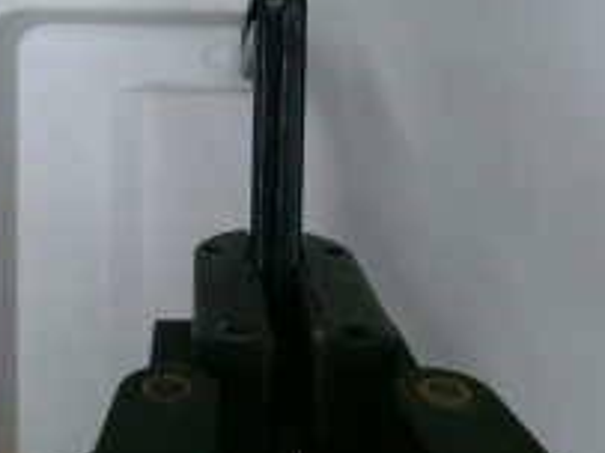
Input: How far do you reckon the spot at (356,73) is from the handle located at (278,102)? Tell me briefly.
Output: About 8.2 centimeters, straight-line.
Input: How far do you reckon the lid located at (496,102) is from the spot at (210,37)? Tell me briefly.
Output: About 7.4 centimeters, straight-line.
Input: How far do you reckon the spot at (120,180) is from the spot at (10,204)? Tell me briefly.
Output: About 2.8 centimeters, straight-line.
